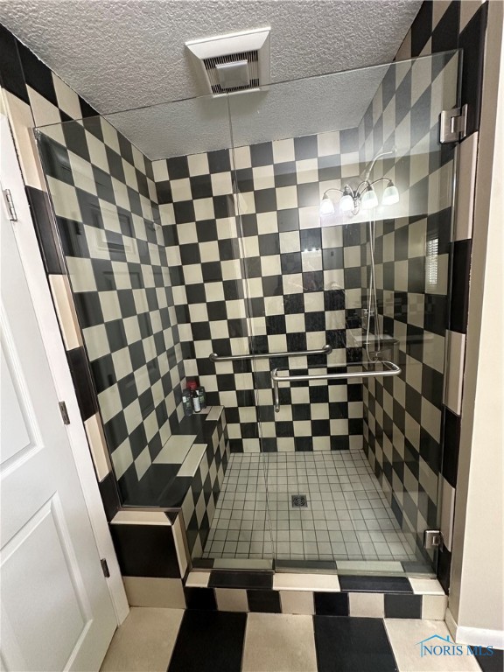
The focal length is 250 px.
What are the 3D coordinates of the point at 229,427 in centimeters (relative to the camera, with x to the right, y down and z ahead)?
(-15, 63, 172)

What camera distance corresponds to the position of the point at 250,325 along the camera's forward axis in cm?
145

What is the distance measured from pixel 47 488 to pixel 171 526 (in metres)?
0.44

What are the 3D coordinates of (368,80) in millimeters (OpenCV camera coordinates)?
(473, -1032, 1010)

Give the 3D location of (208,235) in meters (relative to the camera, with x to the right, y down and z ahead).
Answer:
(-0.27, -0.61, 1.53)

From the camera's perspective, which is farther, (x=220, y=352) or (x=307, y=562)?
(x=220, y=352)

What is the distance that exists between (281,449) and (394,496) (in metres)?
0.62

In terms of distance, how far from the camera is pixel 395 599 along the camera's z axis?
34.8 inches

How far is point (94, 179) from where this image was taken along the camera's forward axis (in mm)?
1048

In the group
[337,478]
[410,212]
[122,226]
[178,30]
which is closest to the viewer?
[178,30]

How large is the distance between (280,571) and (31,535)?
860 millimetres

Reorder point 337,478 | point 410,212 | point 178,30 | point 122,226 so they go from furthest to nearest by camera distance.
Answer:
point 337,478, point 122,226, point 410,212, point 178,30

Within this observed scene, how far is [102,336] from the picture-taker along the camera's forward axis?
1018 millimetres

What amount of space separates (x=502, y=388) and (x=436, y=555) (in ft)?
2.28

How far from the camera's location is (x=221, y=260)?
60.7 inches

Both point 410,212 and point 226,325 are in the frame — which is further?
point 226,325

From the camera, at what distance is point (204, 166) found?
144 centimetres

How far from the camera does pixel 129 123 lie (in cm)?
114

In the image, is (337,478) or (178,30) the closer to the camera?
(178,30)

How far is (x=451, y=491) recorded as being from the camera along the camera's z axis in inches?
32.1

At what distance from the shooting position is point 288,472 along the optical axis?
1.48 m

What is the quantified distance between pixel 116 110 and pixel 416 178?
1.31 m

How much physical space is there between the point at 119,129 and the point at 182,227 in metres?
0.51
